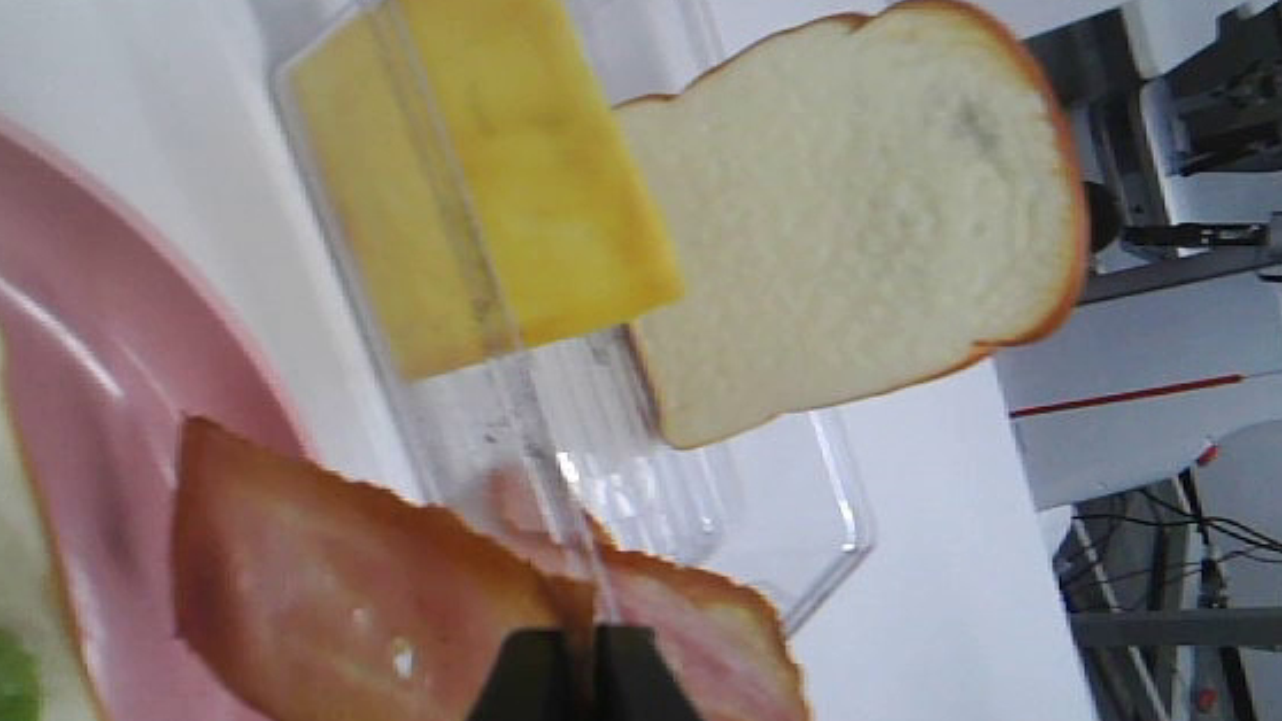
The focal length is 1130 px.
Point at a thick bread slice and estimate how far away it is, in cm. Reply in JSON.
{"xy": [867, 180], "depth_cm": 30.4}
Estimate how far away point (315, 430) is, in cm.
26.5
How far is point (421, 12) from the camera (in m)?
0.233
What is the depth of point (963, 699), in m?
0.511
